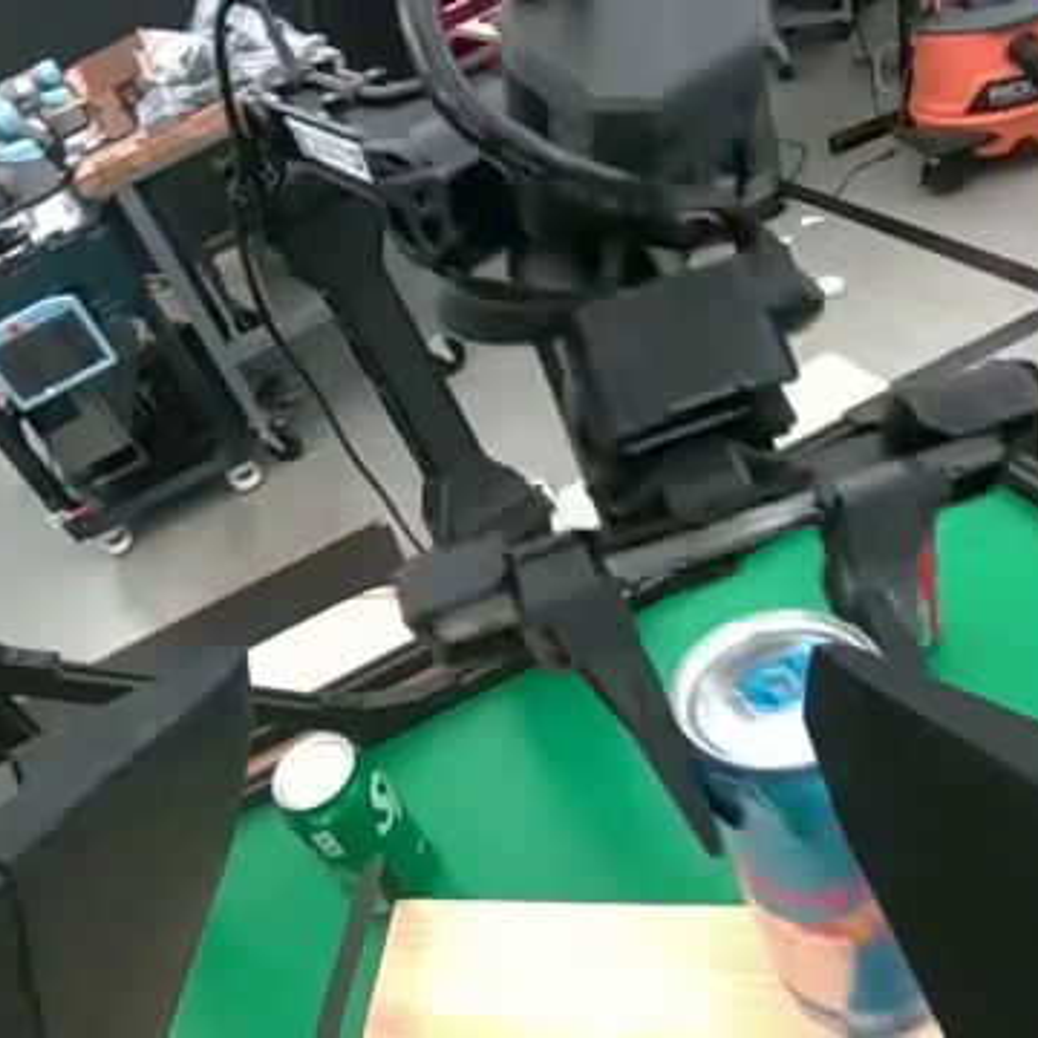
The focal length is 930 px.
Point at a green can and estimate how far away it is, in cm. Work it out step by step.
Location: (333, 794)
Endpoints: (321, 855), (390, 790)
Size in pixels = sqrt((390 - 321)^2 + (855 - 790)^2) = 95 px
Real size ≈ 5.6 cm
Depth = focal length * real size / size in pixels = 930 * 5.6 / 95 = 54.8 cm
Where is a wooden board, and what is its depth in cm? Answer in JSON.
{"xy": [500, 967], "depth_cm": 40.4}
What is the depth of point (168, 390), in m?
2.857
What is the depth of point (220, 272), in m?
3.016
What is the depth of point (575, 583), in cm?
26.2
